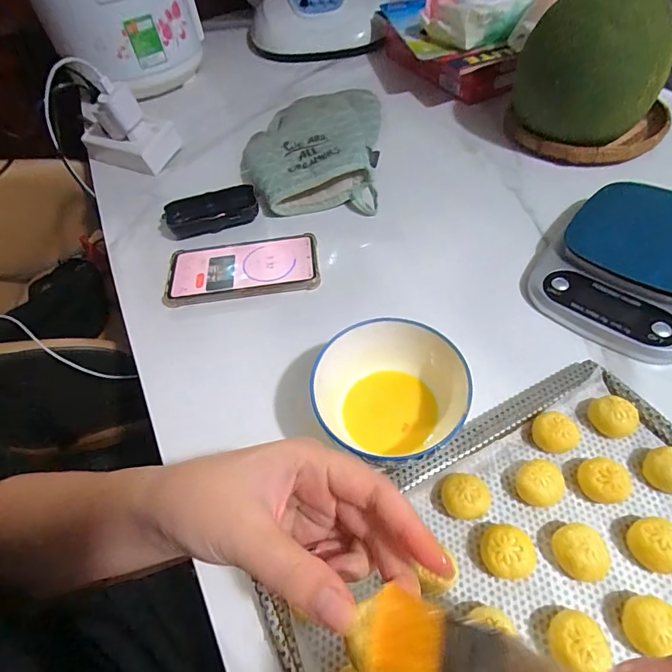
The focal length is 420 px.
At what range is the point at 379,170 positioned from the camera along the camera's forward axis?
542 mm

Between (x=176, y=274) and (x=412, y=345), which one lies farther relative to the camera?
(x=176, y=274)

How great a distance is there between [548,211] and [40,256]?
89.9 cm

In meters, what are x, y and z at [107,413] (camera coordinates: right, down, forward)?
(-0.310, 0.106, 0.577)

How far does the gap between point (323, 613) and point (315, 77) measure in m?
0.85

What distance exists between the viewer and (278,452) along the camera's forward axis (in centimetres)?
20.3

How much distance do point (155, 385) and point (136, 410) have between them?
61 mm

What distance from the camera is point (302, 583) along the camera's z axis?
0.525 feet

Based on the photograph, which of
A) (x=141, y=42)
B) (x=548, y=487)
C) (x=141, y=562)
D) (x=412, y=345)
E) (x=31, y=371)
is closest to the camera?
(x=141, y=562)

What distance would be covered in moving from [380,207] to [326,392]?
272mm

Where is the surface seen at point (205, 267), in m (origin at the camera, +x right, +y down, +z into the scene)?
(-0.142, -0.074, 0.468)

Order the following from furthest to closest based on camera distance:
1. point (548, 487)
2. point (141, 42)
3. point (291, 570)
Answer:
point (141, 42), point (548, 487), point (291, 570)

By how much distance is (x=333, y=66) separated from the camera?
79.0 centimetres

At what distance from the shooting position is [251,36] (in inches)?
35.36

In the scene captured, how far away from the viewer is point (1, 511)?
29.5 cm

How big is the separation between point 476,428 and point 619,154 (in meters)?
0.43

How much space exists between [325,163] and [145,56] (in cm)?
46.1

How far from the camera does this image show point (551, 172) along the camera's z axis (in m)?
0.52

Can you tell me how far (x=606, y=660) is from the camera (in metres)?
0.22

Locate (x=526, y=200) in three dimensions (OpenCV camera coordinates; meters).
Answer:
(0.221, -0.156, 0.491)

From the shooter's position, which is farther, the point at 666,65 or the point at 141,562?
the point at 666,65

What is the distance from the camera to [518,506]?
11.47 inches
